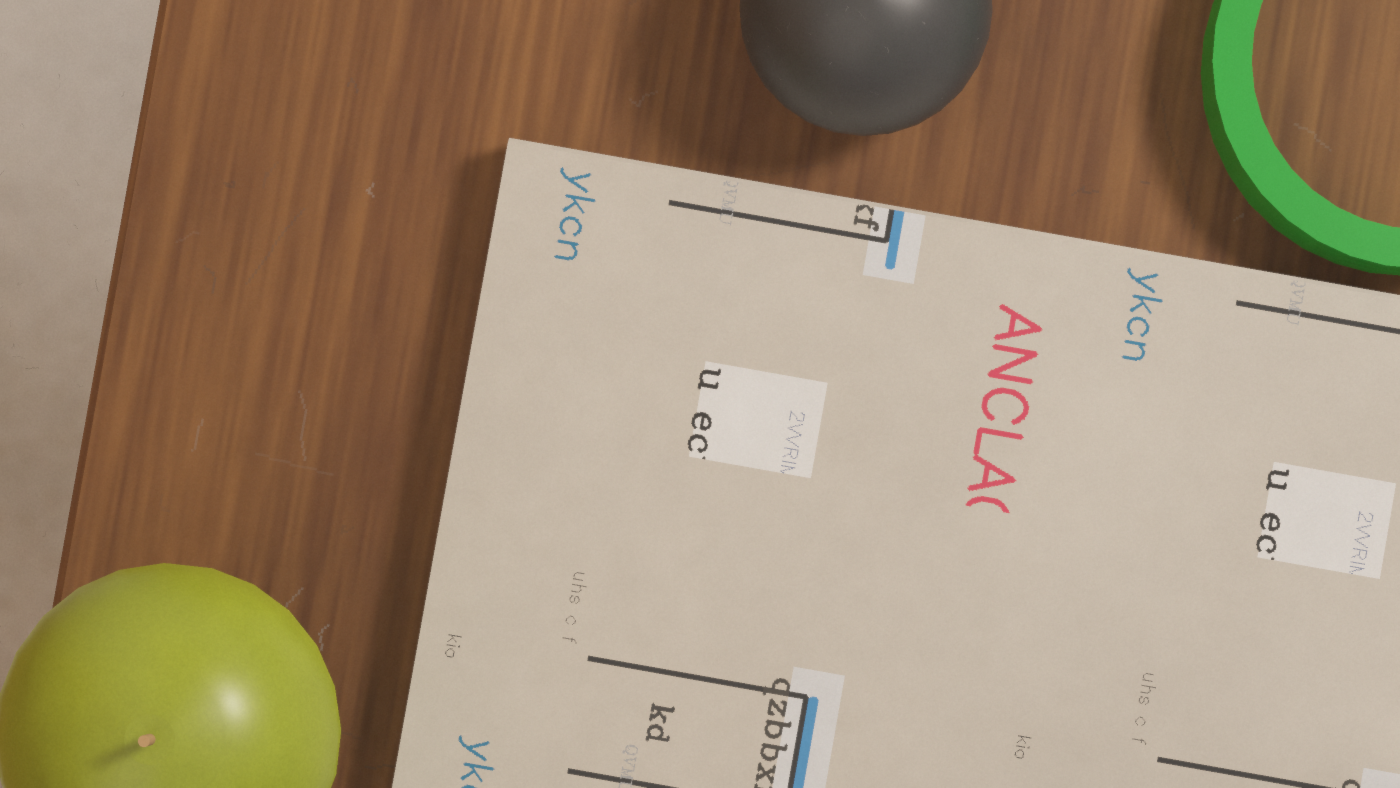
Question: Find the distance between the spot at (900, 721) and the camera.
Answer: 101.8 cm.

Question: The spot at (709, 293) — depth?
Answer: 102.2 cm.

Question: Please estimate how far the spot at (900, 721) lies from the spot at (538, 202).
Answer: 14.3 cm.

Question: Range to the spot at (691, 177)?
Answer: 102.3 cm.

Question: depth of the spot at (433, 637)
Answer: 101.9 cm.

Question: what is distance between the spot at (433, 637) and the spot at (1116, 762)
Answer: 15.7 cm.

